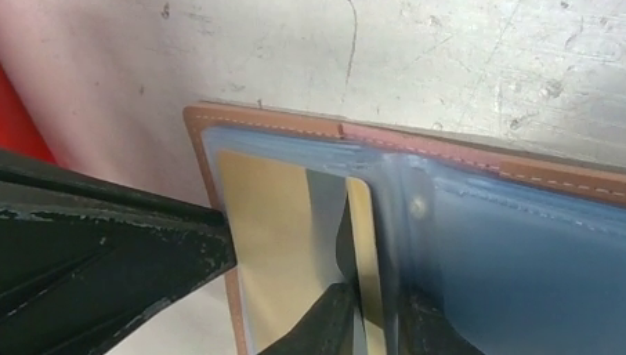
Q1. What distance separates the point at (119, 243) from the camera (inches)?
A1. 6.5 inches

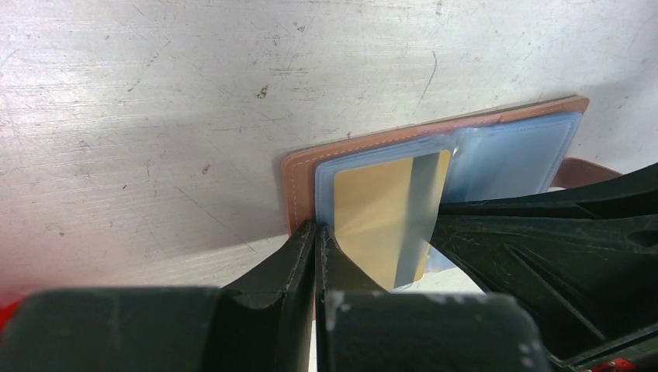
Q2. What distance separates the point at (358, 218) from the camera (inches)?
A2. 5.9 inches

